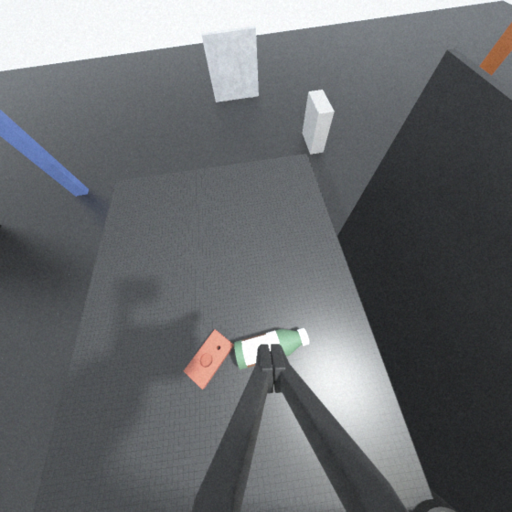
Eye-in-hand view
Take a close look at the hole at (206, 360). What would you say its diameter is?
Approximately 2.5 cm.
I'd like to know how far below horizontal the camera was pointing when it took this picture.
Approximately 64°.
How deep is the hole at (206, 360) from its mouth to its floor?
Approximately 0.9 cm.
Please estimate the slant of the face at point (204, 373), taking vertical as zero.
Approximately 90°.
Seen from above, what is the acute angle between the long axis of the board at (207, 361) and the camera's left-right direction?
Approximately 54°.
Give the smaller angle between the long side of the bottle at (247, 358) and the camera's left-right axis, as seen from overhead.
Approximately 14°.
